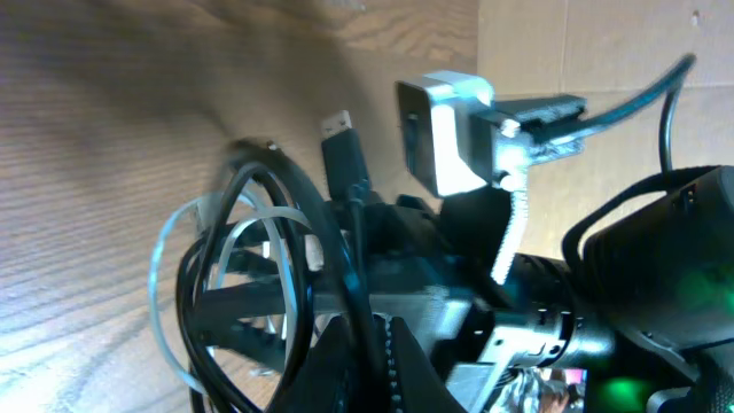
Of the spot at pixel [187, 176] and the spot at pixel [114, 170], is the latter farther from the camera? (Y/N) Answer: N.
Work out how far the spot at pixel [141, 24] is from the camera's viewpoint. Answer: ~222 millimeters.
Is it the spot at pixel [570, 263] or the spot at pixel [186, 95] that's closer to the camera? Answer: The spot at pixel [570, 263].
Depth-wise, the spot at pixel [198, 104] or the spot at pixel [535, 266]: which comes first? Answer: The spot at pixel [535, 266].
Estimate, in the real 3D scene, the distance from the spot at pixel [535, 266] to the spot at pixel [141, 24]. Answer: ~257 millimeters.
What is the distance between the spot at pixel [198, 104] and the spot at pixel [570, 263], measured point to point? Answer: ~250 millimeters.
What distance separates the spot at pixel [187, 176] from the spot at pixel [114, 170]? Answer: ~47 millimeters.
